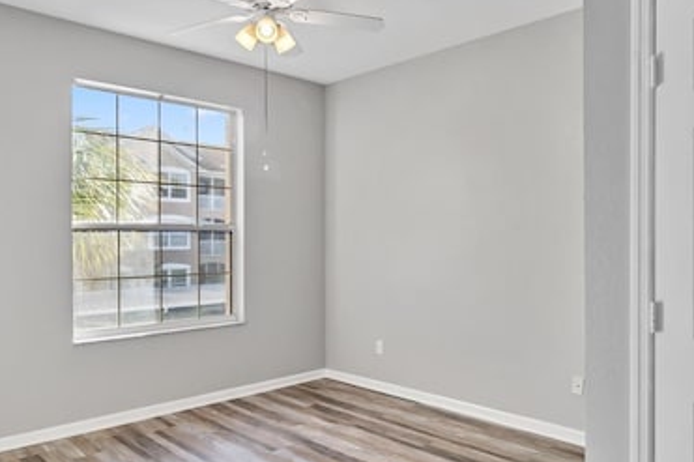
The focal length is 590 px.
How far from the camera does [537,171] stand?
405 centimetres

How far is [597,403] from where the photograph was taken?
182 centimetres

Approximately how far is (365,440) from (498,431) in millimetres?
956

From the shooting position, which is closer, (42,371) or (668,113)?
(668,113)

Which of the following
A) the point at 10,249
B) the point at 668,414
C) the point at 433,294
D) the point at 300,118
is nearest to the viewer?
the point at 668,414

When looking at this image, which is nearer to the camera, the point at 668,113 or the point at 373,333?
the point at 668,113

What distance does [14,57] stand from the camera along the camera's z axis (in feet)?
13.2

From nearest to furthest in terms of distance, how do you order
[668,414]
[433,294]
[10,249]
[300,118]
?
[668,414]
[10,249]
[433,294]
[300,118]

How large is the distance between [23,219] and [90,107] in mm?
967

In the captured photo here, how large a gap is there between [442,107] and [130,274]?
273cm

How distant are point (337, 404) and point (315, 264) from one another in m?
1.49

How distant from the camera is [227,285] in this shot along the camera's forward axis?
5.22 metres

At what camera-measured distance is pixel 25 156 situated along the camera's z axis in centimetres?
405

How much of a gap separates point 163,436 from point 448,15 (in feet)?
11.2

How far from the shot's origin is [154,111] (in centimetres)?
481

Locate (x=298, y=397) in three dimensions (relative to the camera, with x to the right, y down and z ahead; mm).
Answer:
(-408, 1424, 4972)

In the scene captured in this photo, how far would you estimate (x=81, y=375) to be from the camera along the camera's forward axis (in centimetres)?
421

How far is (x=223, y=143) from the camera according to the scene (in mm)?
5244

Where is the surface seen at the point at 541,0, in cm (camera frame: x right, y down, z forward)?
(121, -141, 373)

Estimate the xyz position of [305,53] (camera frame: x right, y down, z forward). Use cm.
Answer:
(-31, -138, 483)

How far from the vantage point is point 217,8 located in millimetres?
3989

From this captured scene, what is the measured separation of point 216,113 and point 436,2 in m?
2.22

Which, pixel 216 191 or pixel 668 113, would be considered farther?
pixel 216 191
